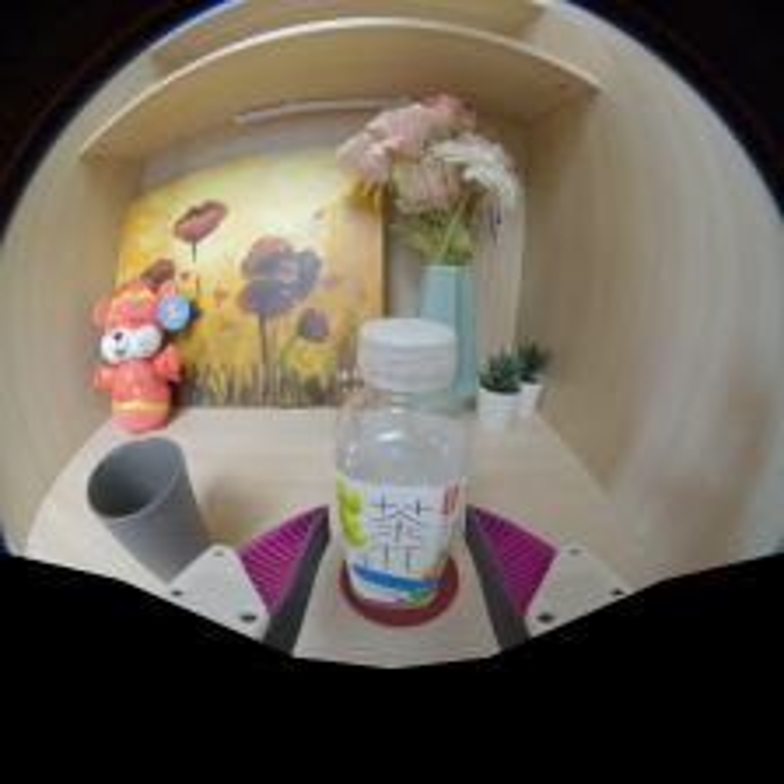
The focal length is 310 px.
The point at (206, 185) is 0.362 m above the table.
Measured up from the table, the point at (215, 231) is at 0.271 m.
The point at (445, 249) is 0.225 m above the table.
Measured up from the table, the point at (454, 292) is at 0.175 m.
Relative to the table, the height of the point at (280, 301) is 0.154 m.
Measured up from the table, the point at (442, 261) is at 0.210 m.
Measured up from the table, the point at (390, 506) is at 0.117 m.
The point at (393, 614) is 0.000 m above the table.
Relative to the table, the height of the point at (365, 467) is 0.135 m.
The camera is 0.214 m above the table.
